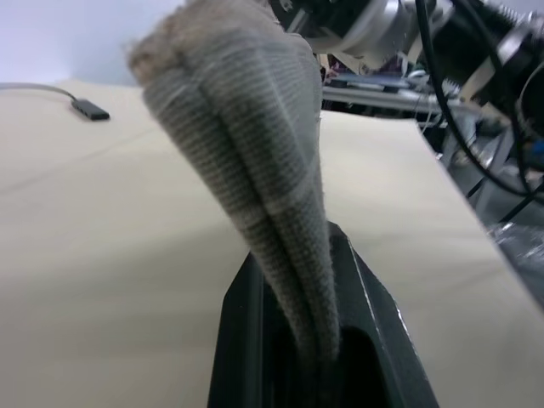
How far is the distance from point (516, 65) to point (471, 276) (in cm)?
14.6

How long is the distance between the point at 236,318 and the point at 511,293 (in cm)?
23.5

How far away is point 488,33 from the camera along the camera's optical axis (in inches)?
8.55

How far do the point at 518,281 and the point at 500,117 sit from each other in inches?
4.70

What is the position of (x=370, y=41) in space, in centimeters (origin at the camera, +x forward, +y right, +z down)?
(21.8, 6.5, -10.8)

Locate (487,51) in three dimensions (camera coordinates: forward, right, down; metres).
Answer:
(0.221, 0.144, -0.103)

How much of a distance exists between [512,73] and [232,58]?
24.9 centimetres

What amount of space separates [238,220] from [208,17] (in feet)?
0.105

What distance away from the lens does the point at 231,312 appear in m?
0.064

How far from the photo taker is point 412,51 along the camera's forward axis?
0.241 meters

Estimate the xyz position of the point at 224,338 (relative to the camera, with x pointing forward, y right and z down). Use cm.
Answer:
(5.9, -0.8, 2.4)

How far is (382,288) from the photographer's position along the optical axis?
67 millimetres

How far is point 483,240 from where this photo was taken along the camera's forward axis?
0.279 m

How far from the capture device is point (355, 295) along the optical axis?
2.57 inches

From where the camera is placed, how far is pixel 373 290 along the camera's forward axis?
6.7 cm

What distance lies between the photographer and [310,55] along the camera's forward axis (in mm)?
80

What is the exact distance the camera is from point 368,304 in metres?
0.064
